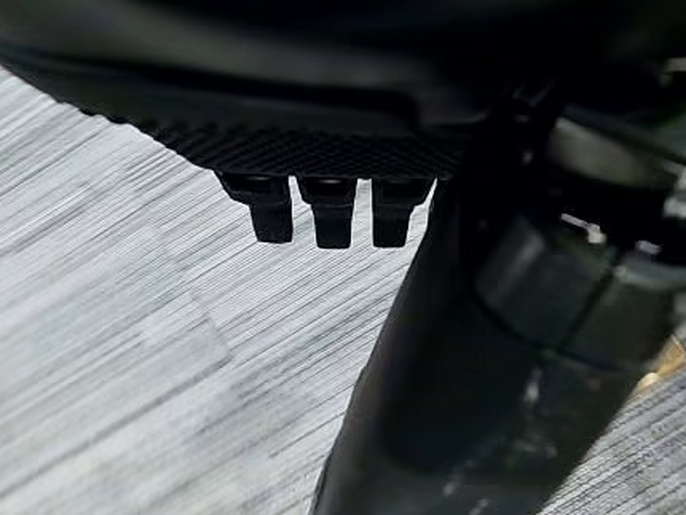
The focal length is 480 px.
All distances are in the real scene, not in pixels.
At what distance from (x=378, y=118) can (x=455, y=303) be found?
0.026 meters

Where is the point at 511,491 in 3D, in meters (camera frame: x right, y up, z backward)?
(0.024, -0.033, -0.063)

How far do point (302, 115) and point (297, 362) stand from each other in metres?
0.547

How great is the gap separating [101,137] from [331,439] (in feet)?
1.677

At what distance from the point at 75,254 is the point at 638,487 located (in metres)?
0.757

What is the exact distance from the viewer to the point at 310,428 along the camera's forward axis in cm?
56.7

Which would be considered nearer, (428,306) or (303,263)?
(428,306)

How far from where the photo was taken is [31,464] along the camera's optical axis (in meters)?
0.602

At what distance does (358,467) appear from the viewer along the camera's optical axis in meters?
0.078

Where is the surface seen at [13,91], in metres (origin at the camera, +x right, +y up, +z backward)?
(-0.460, 0.227, -0.741)

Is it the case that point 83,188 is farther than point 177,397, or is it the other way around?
point 83,188

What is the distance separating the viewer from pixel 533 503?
0.065 meters

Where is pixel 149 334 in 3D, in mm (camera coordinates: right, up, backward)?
(-249, -100, -629)

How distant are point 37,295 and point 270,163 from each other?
70.2cm

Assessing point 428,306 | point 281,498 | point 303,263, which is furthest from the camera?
point 303,263

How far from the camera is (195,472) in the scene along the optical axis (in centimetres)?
57.3

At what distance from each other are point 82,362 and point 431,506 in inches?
26.39

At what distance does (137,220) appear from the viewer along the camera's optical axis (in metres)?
0.670

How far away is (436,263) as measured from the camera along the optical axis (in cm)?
6.4

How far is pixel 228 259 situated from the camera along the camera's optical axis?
638 millimetres

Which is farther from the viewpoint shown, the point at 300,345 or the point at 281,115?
the point at 300,345

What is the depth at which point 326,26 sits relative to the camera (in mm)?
52

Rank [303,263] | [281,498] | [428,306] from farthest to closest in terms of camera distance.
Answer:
[303,263], [281,498], [428,306]
